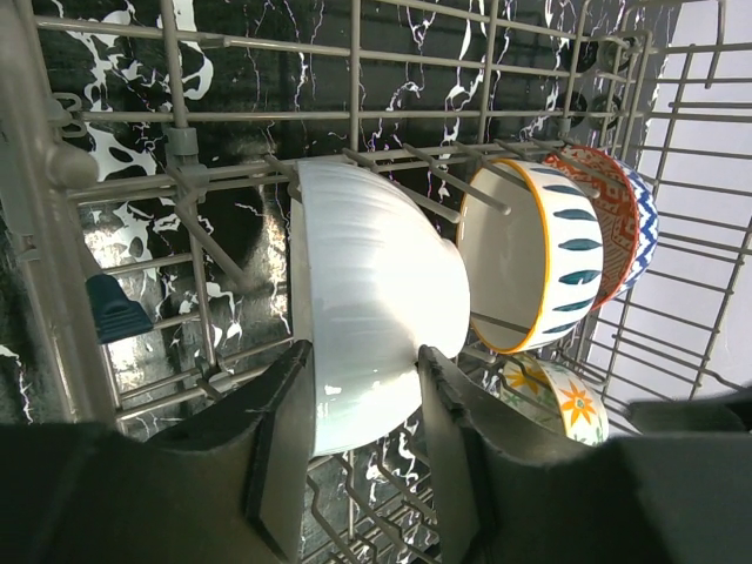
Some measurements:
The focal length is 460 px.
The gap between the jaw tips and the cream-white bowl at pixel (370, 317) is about 13 mm.
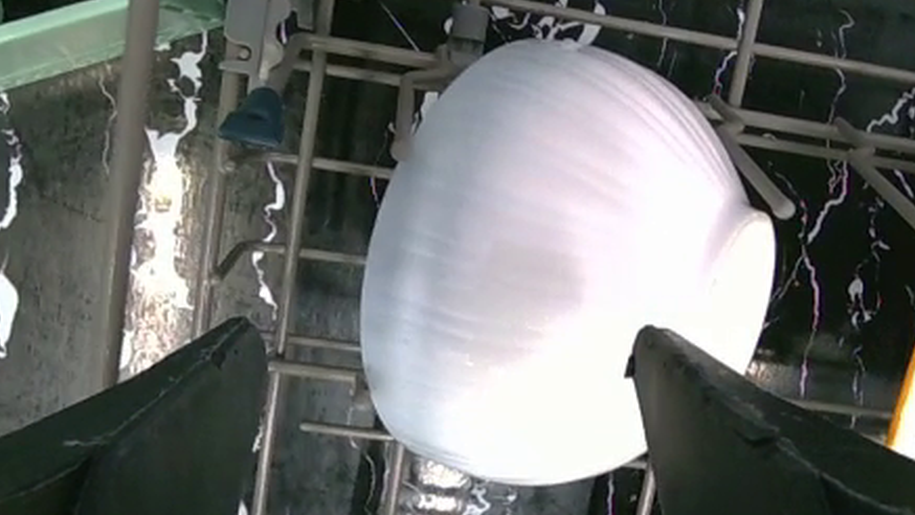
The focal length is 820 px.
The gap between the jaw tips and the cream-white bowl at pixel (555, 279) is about 33 mm.
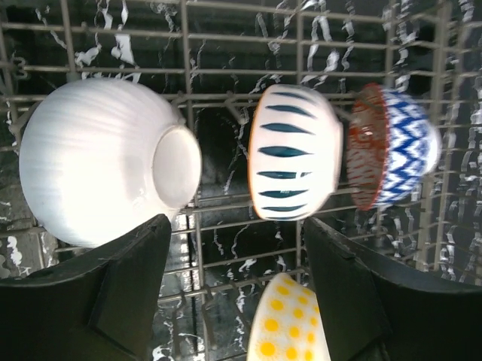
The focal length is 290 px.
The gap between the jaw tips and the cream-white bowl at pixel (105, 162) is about 80 mm.
